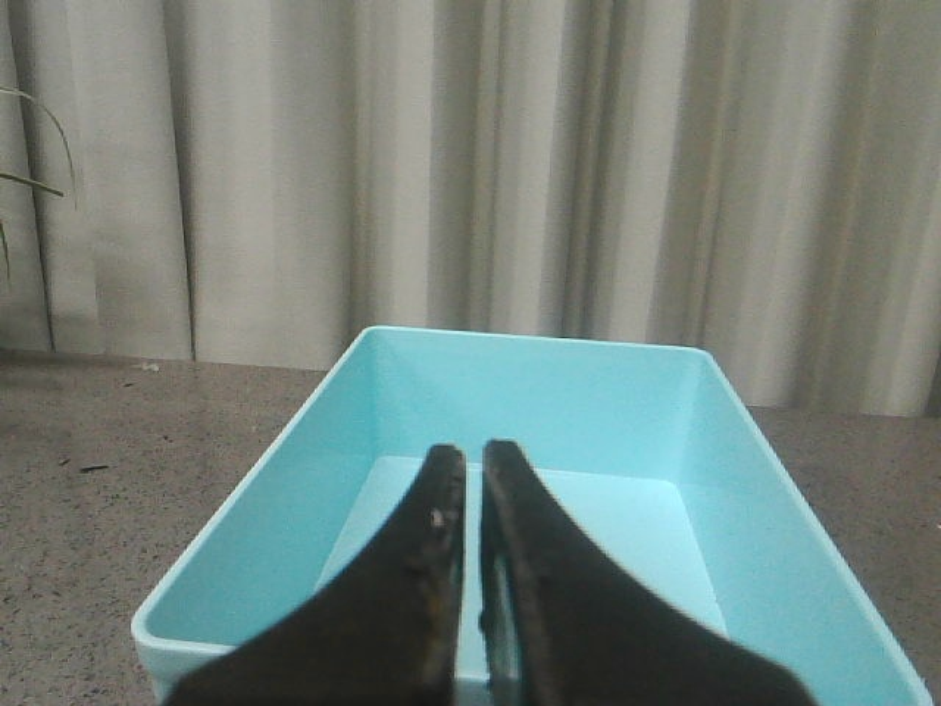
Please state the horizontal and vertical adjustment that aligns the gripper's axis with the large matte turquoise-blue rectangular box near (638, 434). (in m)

right by 0.125m, then down by 0.185m

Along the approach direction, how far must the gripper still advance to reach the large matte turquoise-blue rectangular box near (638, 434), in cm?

about 36.0cm

